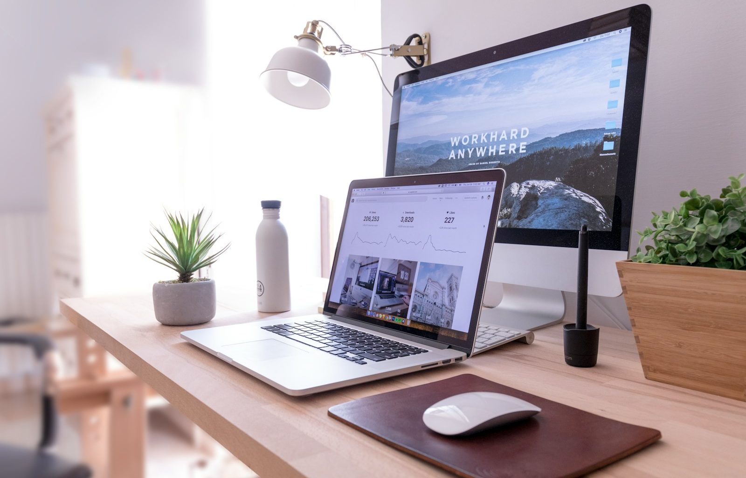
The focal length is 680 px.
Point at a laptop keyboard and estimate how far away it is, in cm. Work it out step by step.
Pixel: (344, 341)
Edge pixels: (263, 326), (424, 352)
Size in the image = sqrt((424 - 263)^2 + (352 - 326)^2) = 163 px
Physical size ≈ 21.1 cm
Depth = focal length * physical size / size in the image = 680 * 21.1 / 163 = 88.0 cm
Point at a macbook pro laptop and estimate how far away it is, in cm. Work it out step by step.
Pixel: (384, 288)
Edge pixels: (259, 378), (503, 184)
Size in the image = sqrt((503 - 259)^2 + (378 - 184)^2) = 312 px
Physical size ≈ 41.5 cm
Depth = focal length * physical size / size in the image = 680 * 41.5 / 312 = 90.4 cm
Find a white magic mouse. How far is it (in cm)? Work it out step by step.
Pixel: (476, 412)
Edge pixels: (422, 418), (537, 406)
Size in the image = sqrt((537 - 422)^2 + (418 - 406)^2) = 116 px
Physical size ≈ 10.7 cm
Depth = focal length * physical size / size in the image = 680 * 10.7 / 116 = 62.7 cm
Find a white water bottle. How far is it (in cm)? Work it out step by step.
Pixel: (272, 261)
Edge pixels: (270, 201), (274, 312)
Size in the image = sqrt((274 - 270)^2 + (312 - 201)^2) = 111 px
Physical size ≈ 18.6 cm
Depth = focal length * physical size / size in the image = 680 * 18.6 / 111 = 113.9 cm
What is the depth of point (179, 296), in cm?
106.1
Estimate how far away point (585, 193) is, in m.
0.941
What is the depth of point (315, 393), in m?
0.741
